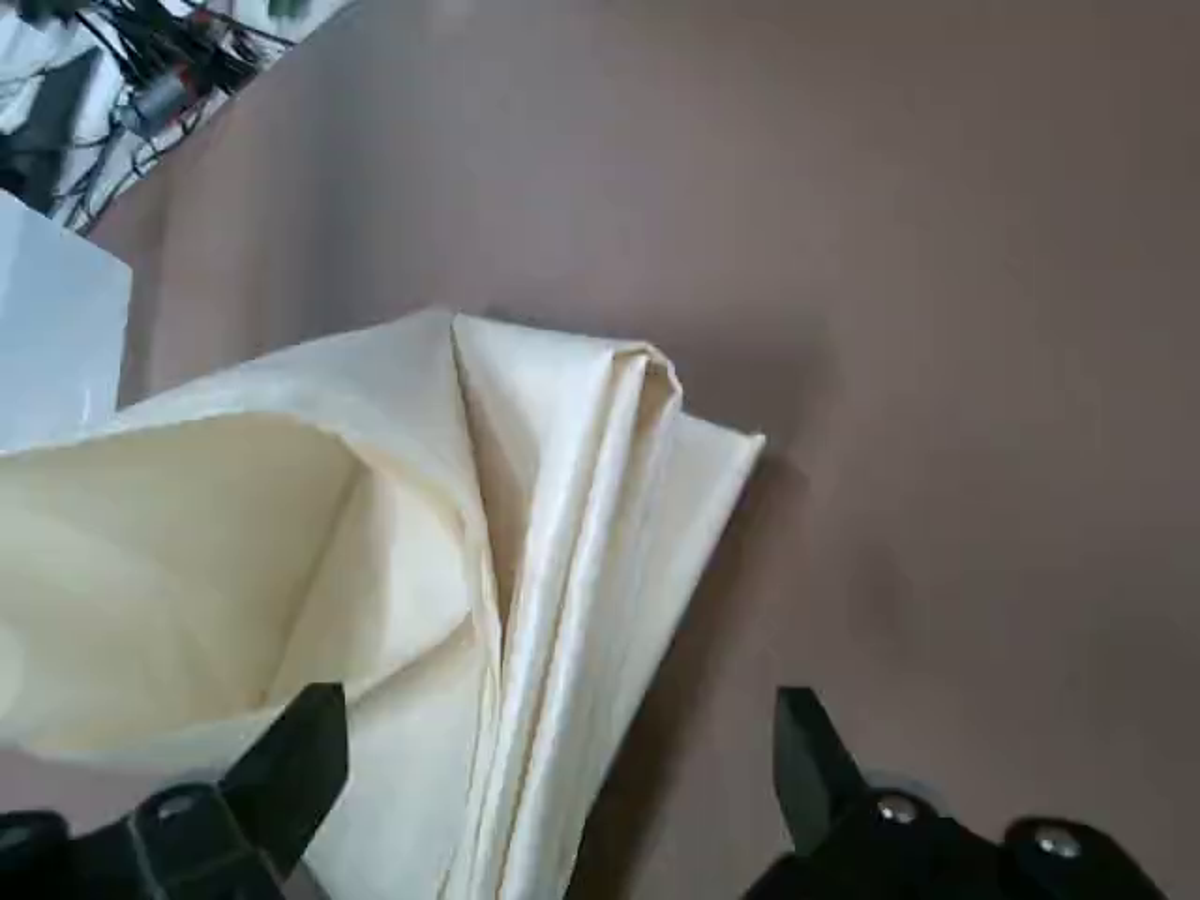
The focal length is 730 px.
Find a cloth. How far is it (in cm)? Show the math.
Pixel: (456, 516)
Edges: (80, 441), (644, 690)
Span in the image = √((644 - 80)² + (690 - 441)²) = 617 px
Physical span ≈ 21.1 cm
Distance from the camera = focal length × physical span / span in the image = 730 × 21.1 / 617 = 25.0 cm
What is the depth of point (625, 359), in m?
0.216
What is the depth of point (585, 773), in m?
0.229
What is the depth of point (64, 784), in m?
0.453
